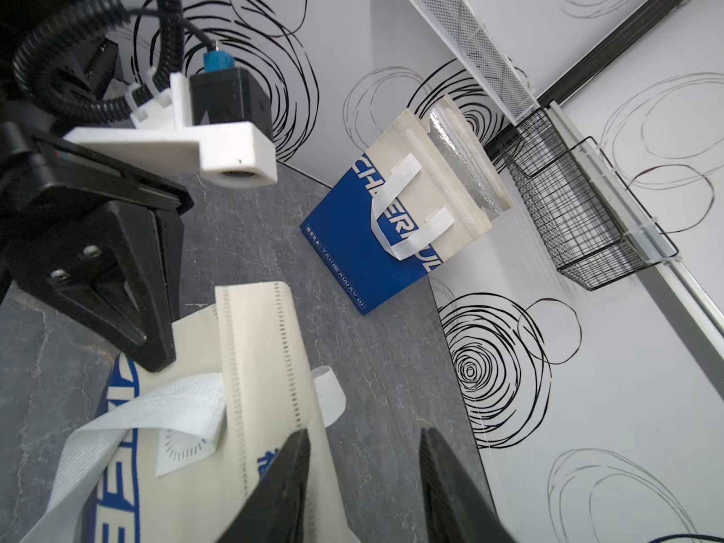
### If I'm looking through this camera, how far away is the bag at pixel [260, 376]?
About 5.3 inches.

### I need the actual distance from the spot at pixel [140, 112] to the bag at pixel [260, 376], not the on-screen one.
About 5.4 inches.

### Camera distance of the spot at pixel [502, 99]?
About 21.9 inches.

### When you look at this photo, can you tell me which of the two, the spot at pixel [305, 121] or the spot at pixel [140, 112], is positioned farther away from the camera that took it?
The spot at pixel [305, 121].

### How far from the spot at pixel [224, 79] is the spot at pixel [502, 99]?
About 22.4 inches.

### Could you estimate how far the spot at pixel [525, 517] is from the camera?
About 22.1 inches.

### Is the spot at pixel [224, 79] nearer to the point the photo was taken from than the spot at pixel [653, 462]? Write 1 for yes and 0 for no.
1

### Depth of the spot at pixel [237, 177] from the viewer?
About 6.1 inches.

